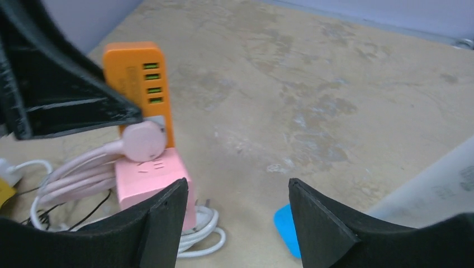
Which way is the pink socket cube, left or right of the gripper jaws?

Left.

What distance is the pink socket cube from the camera at? No need to be exact.

21 cm.

